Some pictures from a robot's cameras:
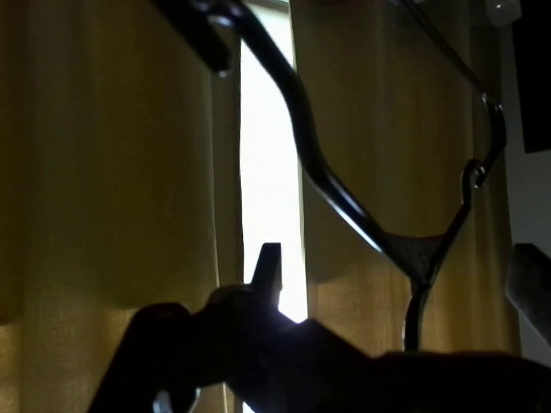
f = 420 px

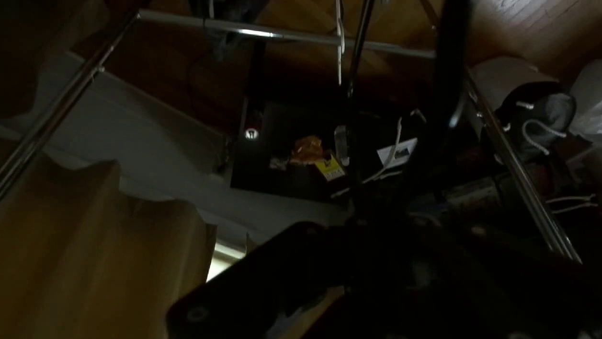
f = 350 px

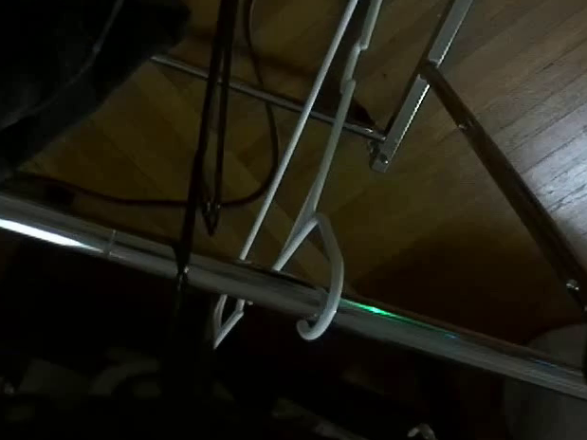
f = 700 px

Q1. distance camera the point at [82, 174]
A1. roughly 1251 mm

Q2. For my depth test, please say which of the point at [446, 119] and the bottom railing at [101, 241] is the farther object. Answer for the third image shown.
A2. the point at [446, 119]

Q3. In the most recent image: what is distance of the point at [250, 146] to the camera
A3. roughly 1253 mm

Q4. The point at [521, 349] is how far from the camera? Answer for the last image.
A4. roughly 438 mm

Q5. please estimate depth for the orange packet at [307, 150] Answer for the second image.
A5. roughly 1428 mm

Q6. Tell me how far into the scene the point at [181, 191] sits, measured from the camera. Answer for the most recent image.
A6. roughly 1283 mm

